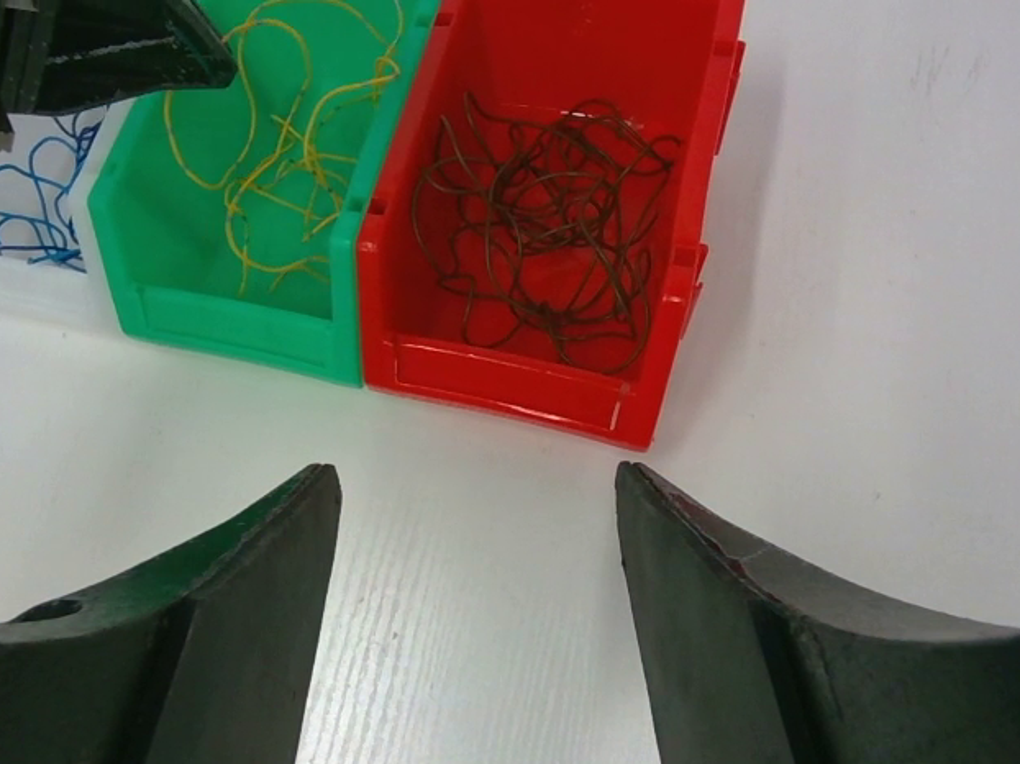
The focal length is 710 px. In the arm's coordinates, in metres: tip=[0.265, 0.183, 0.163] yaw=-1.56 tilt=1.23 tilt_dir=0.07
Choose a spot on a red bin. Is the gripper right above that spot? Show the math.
Red bin: pixel (510, 386)
Where the gripper would land: (542, 558)
Offset right in the picture ≈ -0.007 m
Offset up in the picture ≈ 0.061 m
Picture right, in the arm's axes = (cos(yaw), sin(yaw)) = (cos(-1.56), sin(-1.56)) = (0.011, -1.000)
Picture up, in the arm's axes = (-sin(yaw), cos(yaw)) = (1.000, 0.011)
Move = offset right · picture right + offset up · picture up = -0.007 · (0.011, -1.000) + 0.061 · (1.000, 0.011) = (0.061, 0.008) m
Target = tip + move = (0.265, 0.183) + (0.061, 0.008) = (0.326, 0.191) m
Length of the move = √(0.061² + 0.008²) = 0.062 m
Lined up (within 0.02 m)? 0.062 ≥ 0.02, so no
